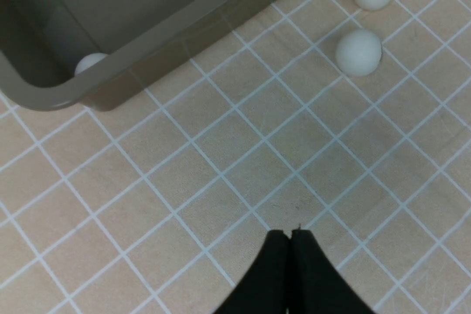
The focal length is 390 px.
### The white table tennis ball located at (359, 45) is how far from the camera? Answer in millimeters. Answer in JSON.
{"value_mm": 328}

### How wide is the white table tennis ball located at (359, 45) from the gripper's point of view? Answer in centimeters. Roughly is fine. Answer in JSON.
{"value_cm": 4}

